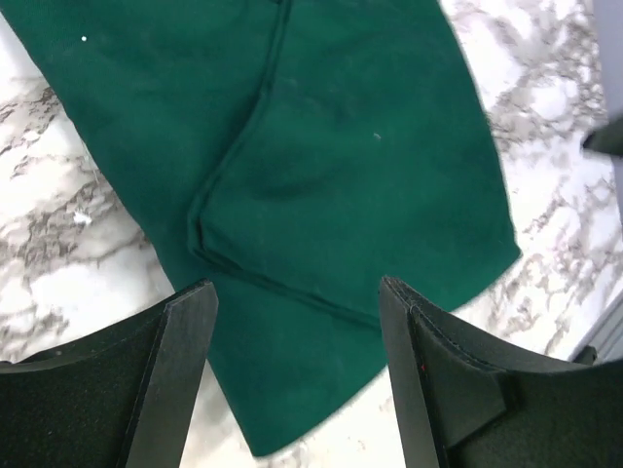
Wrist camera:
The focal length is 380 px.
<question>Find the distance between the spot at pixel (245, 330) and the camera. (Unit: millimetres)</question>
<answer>208 mm.</answer>
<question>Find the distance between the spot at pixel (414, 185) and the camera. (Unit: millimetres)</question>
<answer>264 mm.</answer>
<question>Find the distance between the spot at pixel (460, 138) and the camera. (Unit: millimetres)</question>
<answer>277 mm.</answer>
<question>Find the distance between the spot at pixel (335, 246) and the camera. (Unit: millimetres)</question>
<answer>226 mm.</answer>
